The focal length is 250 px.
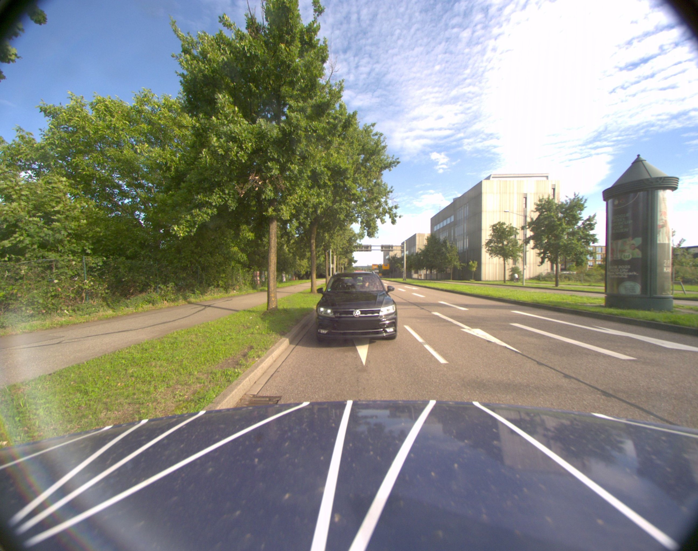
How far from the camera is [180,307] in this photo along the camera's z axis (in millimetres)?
10793

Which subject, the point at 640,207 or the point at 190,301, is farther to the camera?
the point at 190,301

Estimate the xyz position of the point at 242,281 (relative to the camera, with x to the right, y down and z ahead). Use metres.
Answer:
(-8.04, 0.25, 18.34)

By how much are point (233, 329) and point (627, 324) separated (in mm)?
11049

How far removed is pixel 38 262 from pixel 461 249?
73.3 m

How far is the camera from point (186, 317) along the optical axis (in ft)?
28.9

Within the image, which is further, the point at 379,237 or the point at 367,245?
the point at 367,245

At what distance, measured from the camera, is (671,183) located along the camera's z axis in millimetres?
7803

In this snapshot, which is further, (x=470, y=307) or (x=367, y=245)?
(x=367, y=245)

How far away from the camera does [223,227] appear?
10898 mm

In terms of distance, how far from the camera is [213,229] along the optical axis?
32.6 feet

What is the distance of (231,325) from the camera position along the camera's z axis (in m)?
7.62

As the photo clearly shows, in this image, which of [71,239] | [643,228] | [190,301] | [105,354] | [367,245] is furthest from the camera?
[367,245]

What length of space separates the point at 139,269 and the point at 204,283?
4.04 m

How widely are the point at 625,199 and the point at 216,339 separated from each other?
13637 mm

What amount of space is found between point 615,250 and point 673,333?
4.07 meters

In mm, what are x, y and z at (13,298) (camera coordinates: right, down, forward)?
(-7532, 452, 5474)

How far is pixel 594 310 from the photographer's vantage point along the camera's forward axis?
876 centimetres

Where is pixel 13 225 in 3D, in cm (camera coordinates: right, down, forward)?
(-984, -155, 716)

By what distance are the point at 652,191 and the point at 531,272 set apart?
58436mm

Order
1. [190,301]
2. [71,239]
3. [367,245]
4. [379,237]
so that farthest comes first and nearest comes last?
[367,245] → [379,237] → [190,301] → [71,239]

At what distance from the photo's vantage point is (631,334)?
6323 millimetres

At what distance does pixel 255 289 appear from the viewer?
67.3 feet
